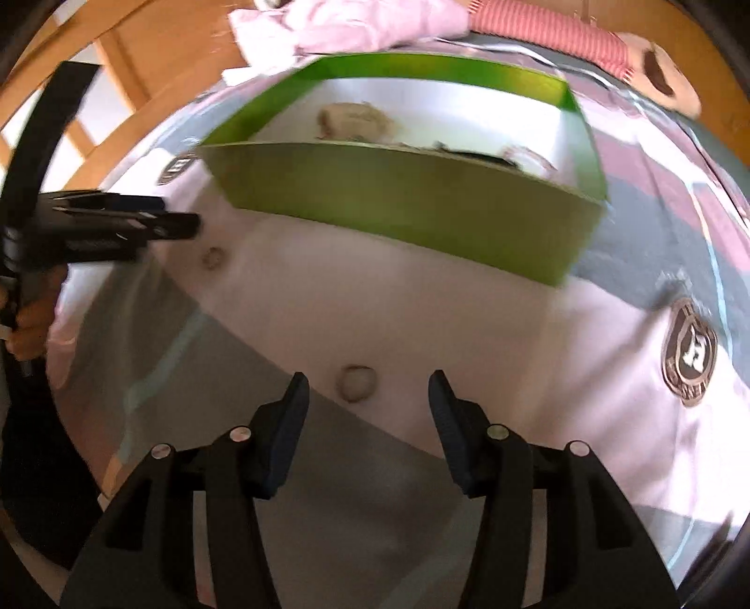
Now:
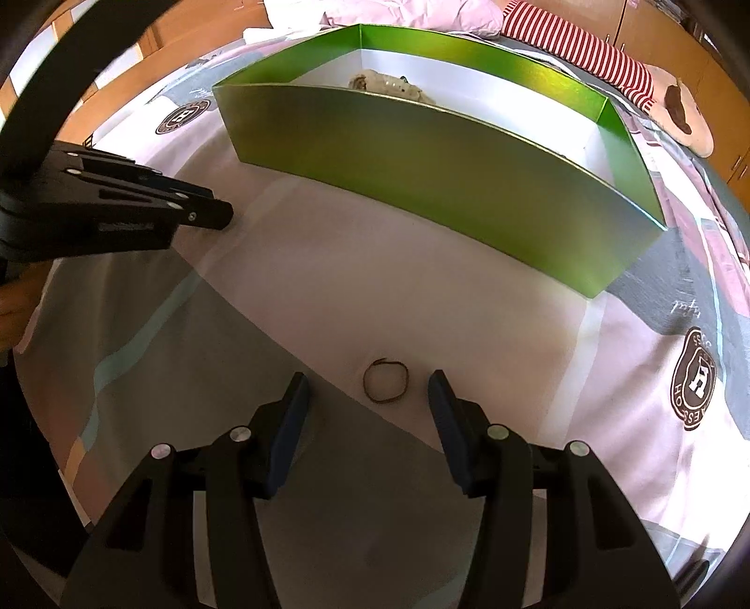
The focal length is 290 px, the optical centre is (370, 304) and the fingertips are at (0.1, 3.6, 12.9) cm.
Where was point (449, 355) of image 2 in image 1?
[428, 358]
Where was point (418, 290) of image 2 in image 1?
[391, 304]
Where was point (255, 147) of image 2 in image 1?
[240, 193]
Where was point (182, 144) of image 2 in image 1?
[181, 195]
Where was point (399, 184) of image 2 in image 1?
[362, 213]
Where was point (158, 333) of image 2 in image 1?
[177, 362]
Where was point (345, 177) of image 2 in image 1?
[320, 212]
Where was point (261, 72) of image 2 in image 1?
[240, 120]
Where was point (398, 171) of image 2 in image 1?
[357, 202]
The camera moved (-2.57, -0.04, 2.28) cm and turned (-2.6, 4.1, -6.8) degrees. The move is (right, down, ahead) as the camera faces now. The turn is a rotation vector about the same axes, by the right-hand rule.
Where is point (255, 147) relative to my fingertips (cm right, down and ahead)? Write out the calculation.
Match in image 1: (240, 193)
Lens distortion: too large to triangulate
Depth ≈ 17.1 cm
Right of the camera ≈ -8.2 cm
Down from the camera ≈ -11.2 cm
Offset = (right, down, depth) - fingertips = (-8.2, -11.2, 17.1) - (0.1, 3.6, 12.9) = (-8.3, -14.8, 4.2) cm
Would the fingertips close on that exact spot? no
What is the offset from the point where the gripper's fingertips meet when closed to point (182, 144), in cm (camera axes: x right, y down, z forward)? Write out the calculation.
Match in image 1: (181, 195)
Lens distortion: too large to triangulate
Depth ≈ 19.9 cm
Right of the camera ≈ -17.8 cm
Down from the camera ≈ -15.1 cm
Offset = (right, down, depth) - fingertips = (-17.8, -15.1, 19.9) - (0.1, 3.6, 12.9) = (-17.9, -18.7, 7.0) cm
Would the fingertips close on that exact spot? no
